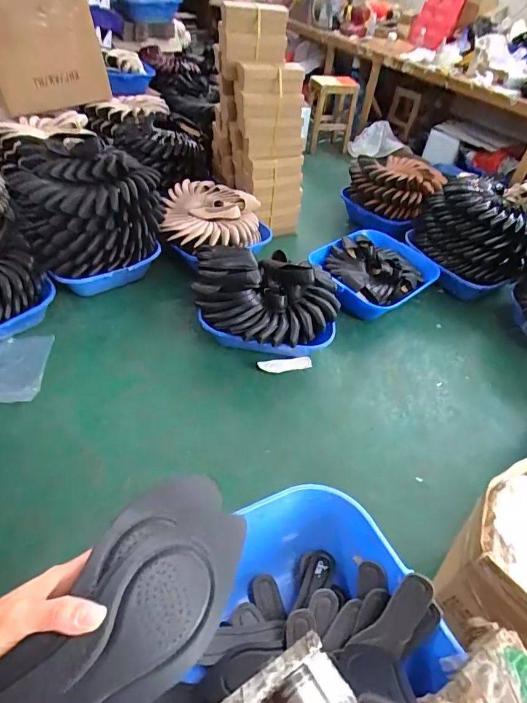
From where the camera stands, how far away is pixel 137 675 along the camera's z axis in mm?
267

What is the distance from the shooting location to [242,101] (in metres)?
1.84

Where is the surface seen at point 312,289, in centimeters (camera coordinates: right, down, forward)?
(19.8, -24.7, 170.8)

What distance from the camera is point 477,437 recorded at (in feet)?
5.47

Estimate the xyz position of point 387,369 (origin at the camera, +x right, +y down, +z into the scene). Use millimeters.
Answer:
(529, 74, 1816)

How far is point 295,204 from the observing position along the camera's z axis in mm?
2266

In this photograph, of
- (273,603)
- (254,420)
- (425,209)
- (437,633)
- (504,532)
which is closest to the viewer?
(437,633)

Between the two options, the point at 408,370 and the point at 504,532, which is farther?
the point at 408,370

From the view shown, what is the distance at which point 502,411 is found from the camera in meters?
1.81

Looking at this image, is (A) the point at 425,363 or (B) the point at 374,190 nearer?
(A) the point at 425,363

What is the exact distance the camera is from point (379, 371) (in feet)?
5.93

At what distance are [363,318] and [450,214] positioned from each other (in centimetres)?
66.3

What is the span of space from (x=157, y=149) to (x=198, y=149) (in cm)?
28.2

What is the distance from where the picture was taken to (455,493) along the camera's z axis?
1473 millimetres

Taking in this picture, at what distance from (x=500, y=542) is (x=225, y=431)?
3.244ft

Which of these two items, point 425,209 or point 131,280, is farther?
point 425,209

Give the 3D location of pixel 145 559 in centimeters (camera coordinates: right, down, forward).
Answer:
(-8.4, 14.8, 30.3)

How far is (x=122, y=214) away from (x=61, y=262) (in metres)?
0.32

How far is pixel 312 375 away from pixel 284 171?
118.4cm

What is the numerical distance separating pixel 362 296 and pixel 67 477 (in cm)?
142.7

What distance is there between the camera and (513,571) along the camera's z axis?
0.96m

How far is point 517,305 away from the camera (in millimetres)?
2016

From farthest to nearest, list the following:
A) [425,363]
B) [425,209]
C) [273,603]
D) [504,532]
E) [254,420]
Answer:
[425,209]
[425,363]
[254,420]
[504,532]
[273,603]
